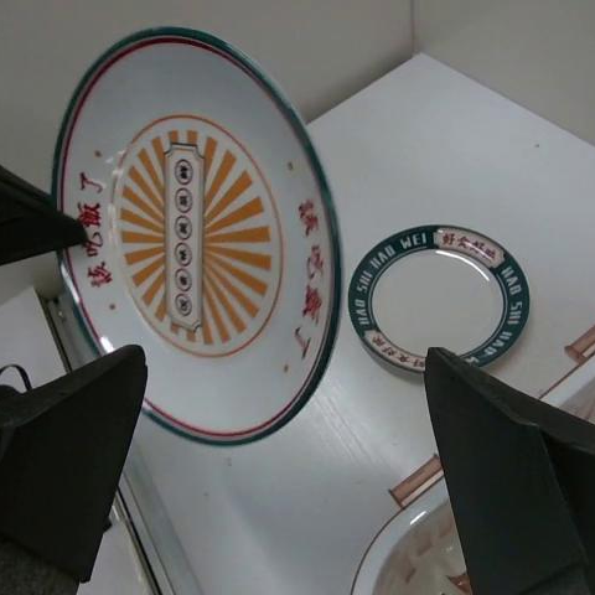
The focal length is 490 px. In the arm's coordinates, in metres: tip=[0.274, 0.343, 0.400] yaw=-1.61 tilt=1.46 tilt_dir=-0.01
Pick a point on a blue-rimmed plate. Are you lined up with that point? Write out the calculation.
Blue-rimmed plate: pixel (187, 167)
Where the gripper would land if lowered straight down: (388, 533)
Offset right in the picture ≈ -0.057 m
Offset up in the picture ≈ 0.117 m
Picture right, in the arm's axes = (cos(yaw), sin(yaw)) = (cos(-1.61), sin(-1.61)) = (-0.039, -0.999)
Picture up, in the arm's axes = (-sin(yaw), cos(yaw)) = (0.999, -0.039)
Move = offset right · picture right + offset up · picture up = -0.057 · (-0.039, -0.999) + 0.117 · (0.999, -0.039) = (0.119, 0.052) m
New position = tip + move = (0.274, 0.343) + (0.119, 0.052) = (0.393, 0.395) m
Distance to move = √(0.119² + 0.052²) = 0.130 m
Lined up (within 0.02 m)? 0.130 ≥ 0.02, so no
